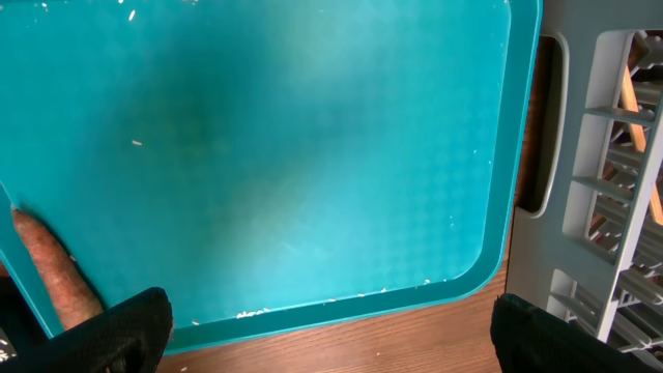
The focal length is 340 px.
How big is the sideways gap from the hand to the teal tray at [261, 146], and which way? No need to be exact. left by 5 centimetres
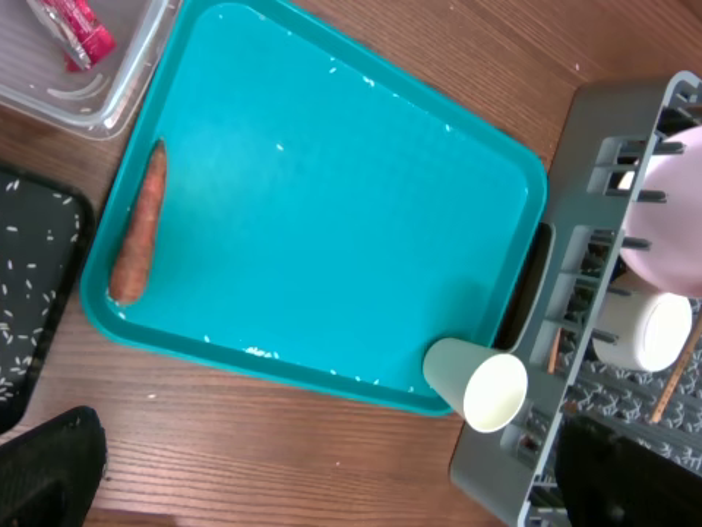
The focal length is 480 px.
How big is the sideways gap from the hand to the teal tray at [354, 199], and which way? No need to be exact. right by 2 centimetres
